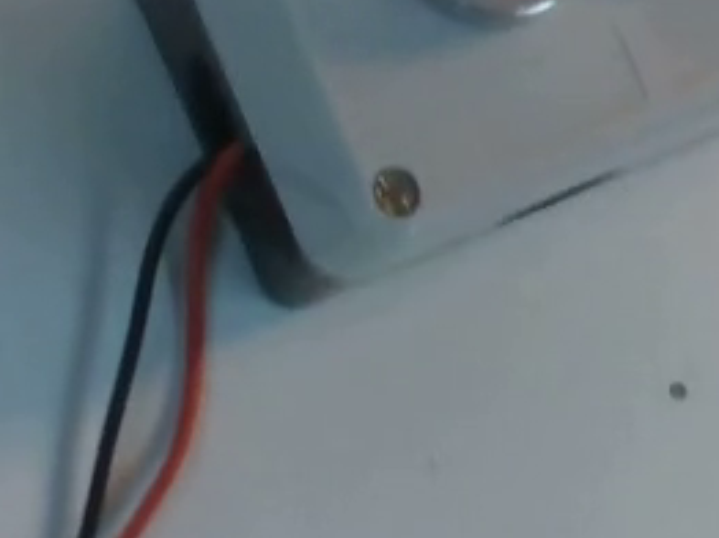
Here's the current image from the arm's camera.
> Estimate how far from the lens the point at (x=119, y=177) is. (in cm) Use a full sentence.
The point at (x=119, y=177) sits 30.0 cm from the camera.
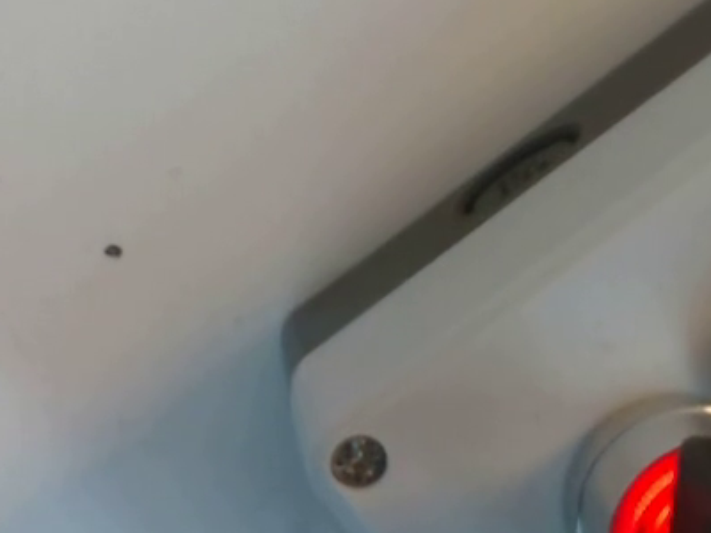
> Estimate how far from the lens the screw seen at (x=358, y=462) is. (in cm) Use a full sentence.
The screw seen at (x=358, y=462) sits 12.7 cm from the camera.
